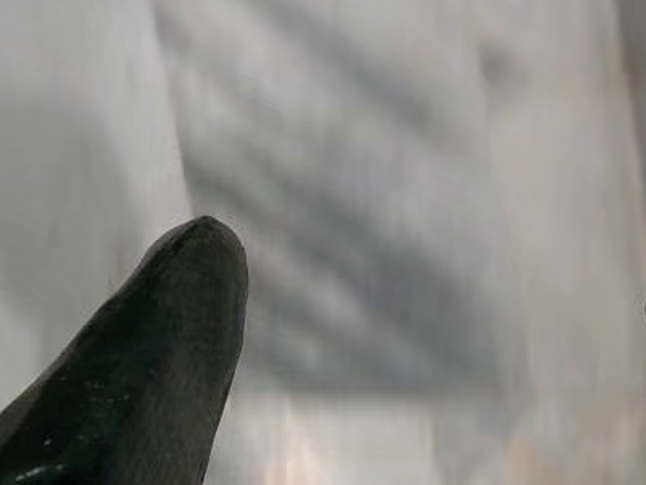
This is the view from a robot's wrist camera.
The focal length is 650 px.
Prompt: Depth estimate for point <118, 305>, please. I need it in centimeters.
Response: The depth is 8 cm.

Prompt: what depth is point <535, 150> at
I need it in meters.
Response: Roughly 0.72 m.

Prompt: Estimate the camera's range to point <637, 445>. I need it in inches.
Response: Its depth is about 28 in.

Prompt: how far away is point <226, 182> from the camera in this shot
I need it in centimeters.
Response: Depth: 65 cm.

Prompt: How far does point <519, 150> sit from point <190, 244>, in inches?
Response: Roughly 27 in.

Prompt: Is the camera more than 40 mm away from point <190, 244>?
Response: yes

